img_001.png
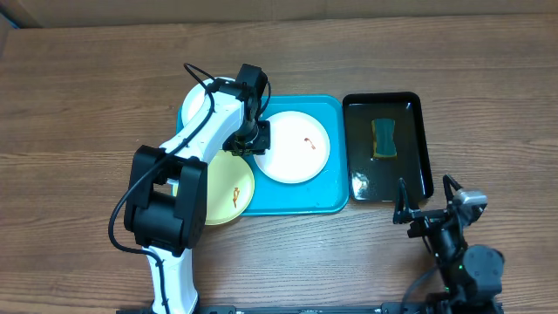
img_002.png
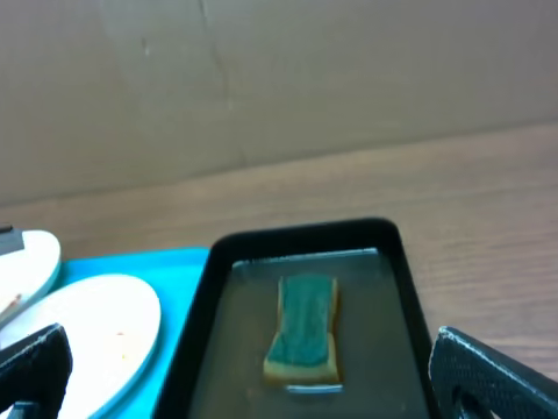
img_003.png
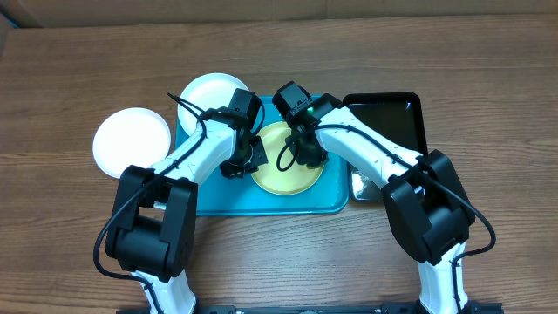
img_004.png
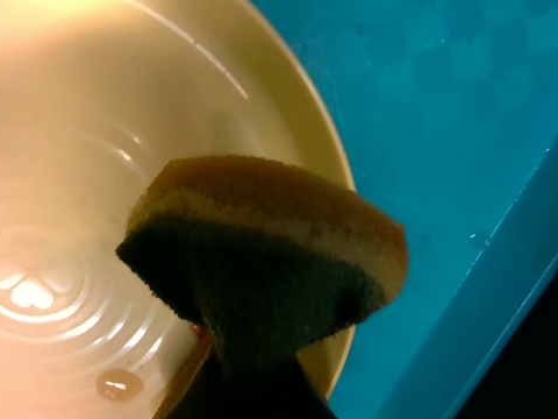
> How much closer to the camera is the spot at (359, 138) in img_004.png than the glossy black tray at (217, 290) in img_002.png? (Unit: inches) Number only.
10.2
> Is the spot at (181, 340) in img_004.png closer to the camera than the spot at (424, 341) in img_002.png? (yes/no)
yes
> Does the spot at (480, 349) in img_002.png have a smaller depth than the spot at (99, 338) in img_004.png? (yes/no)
yes
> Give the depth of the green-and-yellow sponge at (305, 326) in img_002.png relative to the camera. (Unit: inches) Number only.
11.8
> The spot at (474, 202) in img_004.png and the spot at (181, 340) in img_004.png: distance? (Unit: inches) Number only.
4.2
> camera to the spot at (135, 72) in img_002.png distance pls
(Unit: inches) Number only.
22.5
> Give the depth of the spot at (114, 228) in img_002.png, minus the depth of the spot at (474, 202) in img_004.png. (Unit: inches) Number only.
16.7
